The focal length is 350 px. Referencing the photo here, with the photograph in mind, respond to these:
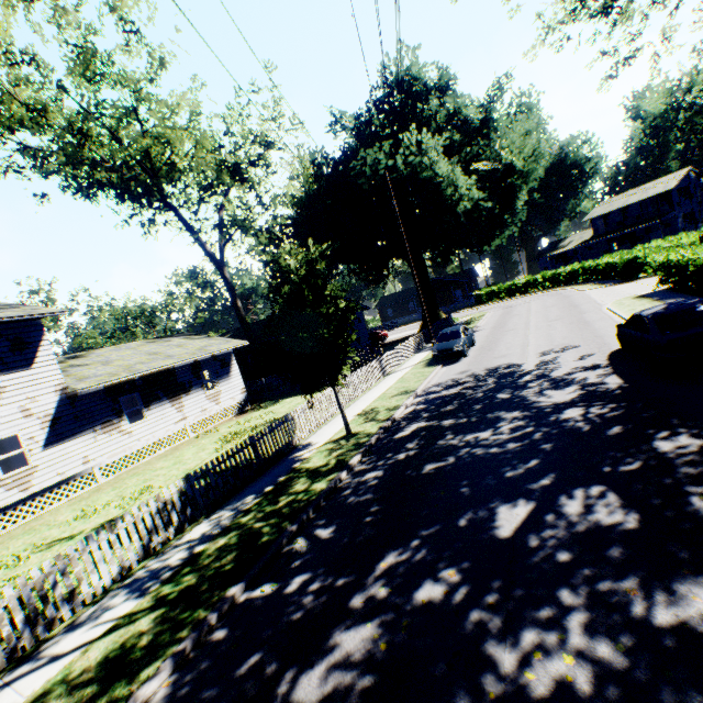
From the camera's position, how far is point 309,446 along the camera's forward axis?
12625mm

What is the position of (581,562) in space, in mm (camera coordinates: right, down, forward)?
(3094, 2843, 4727)

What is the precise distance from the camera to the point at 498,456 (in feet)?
26.7

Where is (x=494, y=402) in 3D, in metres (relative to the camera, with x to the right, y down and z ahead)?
(4.75, 1.69, 11.65)

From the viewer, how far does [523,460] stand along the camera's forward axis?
763cm

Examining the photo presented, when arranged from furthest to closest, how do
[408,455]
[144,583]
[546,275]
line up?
[546,275]
[408,455]
[144,583]

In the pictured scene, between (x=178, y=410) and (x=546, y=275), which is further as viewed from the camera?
(x=546, y=275)

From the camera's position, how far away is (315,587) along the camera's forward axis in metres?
5.80

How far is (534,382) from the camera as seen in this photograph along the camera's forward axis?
40.7 ft

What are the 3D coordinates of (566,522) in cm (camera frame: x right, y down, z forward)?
(337, 268, 552)

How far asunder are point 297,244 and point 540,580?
10.5 metres

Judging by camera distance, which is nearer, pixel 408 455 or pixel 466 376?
pixel 408 455

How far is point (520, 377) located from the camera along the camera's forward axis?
13500 mm

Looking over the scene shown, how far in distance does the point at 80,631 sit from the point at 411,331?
43.0 metres

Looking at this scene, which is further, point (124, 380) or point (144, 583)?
point (124, 380)

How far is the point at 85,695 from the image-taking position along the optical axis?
4910 millimetres

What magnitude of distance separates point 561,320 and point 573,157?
6283 cm

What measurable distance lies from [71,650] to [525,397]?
12161 millimetres

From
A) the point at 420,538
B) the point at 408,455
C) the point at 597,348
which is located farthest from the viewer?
the point at 597,348

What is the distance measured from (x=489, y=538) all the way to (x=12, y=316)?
60.2ft

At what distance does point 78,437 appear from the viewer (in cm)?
1612

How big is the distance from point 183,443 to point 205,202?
24701mm

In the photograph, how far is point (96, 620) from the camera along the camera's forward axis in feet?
21.4
